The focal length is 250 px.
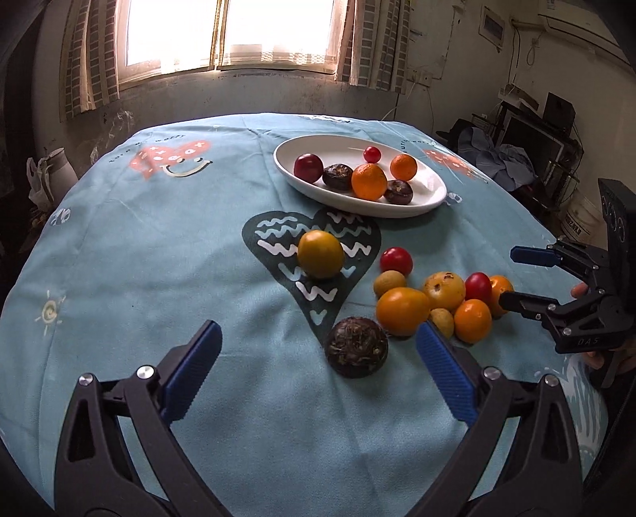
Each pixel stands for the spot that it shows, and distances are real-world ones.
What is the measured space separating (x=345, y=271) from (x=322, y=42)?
1.150 meters

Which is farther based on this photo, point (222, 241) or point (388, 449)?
point (222, 241)

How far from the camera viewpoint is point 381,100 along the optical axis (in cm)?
105.5

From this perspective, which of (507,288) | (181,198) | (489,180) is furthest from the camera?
(489,180)

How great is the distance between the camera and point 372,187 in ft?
0.913

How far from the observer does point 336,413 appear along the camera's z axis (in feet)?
0.414

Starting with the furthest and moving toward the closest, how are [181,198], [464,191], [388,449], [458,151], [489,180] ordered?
[458,151]
[489,180]
[464,191]
[181,198]
[388,449]

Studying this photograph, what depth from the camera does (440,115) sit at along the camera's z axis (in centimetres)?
116.2

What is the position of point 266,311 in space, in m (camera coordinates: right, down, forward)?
(-0.038, 0.044, 0.173)

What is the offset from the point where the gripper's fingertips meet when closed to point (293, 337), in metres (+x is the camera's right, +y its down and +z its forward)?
(-0.017, 0.024, 0.031)

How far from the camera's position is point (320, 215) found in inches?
10.35

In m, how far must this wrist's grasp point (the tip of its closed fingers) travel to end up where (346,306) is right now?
0.064

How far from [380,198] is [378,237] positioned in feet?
0.240

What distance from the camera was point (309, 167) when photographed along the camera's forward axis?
0.286 m

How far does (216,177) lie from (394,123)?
64.0 cm

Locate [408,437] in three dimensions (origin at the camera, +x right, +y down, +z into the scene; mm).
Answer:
(56, 115, 111)

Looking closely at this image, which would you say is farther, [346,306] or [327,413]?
[346,306]

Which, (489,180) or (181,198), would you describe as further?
(489,180)

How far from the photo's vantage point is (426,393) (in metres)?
0.137

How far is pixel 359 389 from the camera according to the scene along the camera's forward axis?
5.48 inches

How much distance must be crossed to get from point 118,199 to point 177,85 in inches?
35.50

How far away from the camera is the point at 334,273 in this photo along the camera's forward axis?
0.649ft

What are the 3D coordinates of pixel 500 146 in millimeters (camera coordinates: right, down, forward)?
(1052, -607, 1019)

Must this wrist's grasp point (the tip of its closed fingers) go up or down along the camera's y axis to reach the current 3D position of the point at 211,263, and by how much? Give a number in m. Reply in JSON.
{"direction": "up", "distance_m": 0.026}

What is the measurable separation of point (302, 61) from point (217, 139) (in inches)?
31.29

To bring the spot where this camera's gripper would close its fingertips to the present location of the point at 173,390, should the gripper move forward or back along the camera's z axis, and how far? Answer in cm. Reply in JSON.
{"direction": "back", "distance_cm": 6.8}

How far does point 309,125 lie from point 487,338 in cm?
52.6
